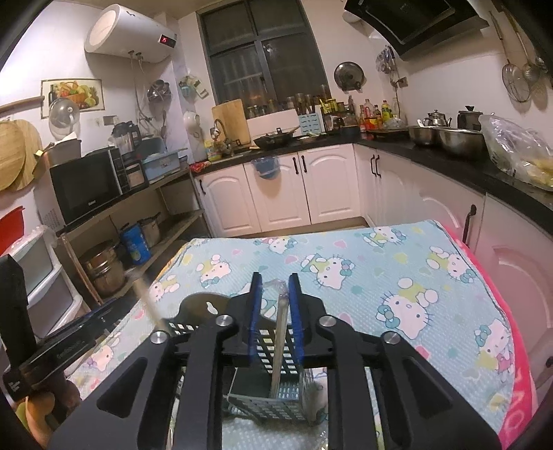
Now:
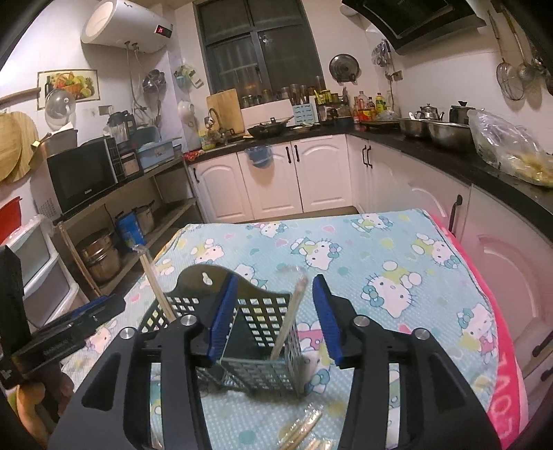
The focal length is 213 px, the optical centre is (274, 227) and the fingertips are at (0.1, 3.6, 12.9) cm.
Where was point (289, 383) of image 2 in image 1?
[301, 415]
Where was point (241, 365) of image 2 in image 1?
[249, 400]
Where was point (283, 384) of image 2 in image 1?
[294, 415]
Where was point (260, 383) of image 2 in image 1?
[270, 414]
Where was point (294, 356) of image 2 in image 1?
[306, 383]
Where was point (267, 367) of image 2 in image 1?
[277, 403]
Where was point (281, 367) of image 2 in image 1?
[294, 404]
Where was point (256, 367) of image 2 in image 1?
[265, 403]
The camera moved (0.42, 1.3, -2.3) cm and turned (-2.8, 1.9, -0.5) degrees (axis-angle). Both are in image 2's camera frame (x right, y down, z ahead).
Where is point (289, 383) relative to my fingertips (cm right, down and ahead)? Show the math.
Match in image 1: (301, 415)
Lens distortion: too large to triangulate
Estimated depth ≈ 17.9 cm
Right of the camera ≈ 1.6 cm
Down from the camera ≈ 16.4 cm
Offset = (right, down, depth) − fingertips = (1.6, 16.4, 17.9) − (0.1, 3.6, 12.9) = (1.5, 12.8, 5.0) cm
Between the fingers? no
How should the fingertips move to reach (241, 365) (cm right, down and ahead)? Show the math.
Match in image 1: (249, 400)
Lens distortion: too large to triangulate
Estimated depth ≈ 16.2 cm
Right of the camera ≈ -3.0 cm
Down from the camera ≈ 12.5 cm
Offset = (right, down, depth) − fingertips = (-3.0, 12.5, 16.2) − (0.1, 3.6, 12.9) = (-3.1, 8.9, 3.3) cm
Between the fingers? no
